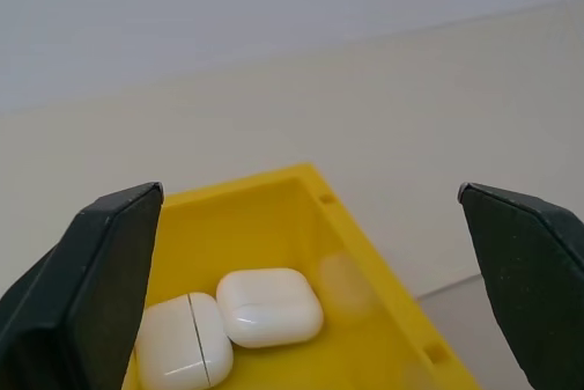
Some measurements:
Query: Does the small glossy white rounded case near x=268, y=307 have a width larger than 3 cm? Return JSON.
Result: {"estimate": true}
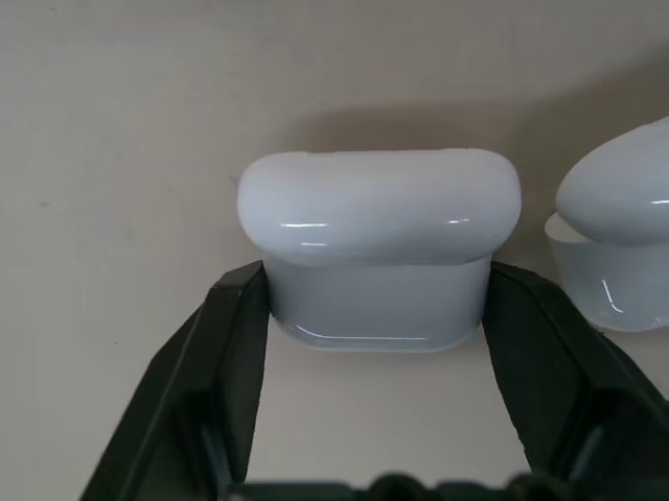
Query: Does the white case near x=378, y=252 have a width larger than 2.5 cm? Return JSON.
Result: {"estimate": true}
